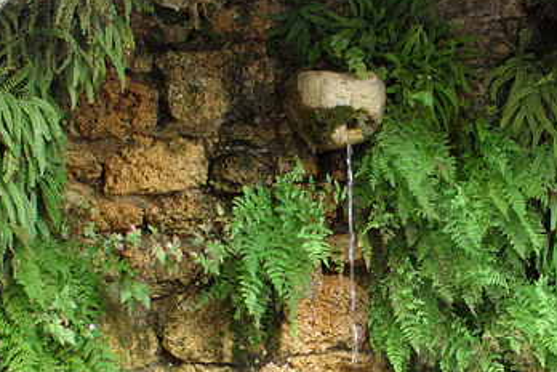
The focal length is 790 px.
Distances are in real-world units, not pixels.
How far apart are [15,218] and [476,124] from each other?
3.21 m

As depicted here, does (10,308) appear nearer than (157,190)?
Yes

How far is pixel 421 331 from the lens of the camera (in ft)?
18.2

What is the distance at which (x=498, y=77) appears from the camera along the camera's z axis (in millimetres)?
5841

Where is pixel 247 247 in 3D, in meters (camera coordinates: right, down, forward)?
(-0.21, 0.41, 5.36)

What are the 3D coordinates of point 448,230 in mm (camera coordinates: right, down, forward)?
(1157, 298, 5383)

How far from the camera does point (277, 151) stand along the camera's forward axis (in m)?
5.84

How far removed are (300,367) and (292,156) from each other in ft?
5.07

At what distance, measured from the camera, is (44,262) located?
494 cm

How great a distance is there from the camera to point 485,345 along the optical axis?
562cm

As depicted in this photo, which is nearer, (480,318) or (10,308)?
(10,308)

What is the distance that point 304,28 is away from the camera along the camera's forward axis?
5652mm

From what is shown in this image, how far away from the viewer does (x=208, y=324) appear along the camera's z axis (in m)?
5.67

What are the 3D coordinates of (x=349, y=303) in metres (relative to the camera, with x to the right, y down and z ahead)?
(0.53, 0.87, 5.90)

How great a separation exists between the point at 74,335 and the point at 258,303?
3.98 ft

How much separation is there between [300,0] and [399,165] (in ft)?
4.64

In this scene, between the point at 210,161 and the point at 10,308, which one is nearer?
the point at 10,308

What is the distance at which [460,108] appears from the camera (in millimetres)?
5892

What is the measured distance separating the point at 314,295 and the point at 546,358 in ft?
5.55

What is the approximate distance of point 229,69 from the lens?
5700 millimetres

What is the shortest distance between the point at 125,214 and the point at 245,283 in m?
1.03
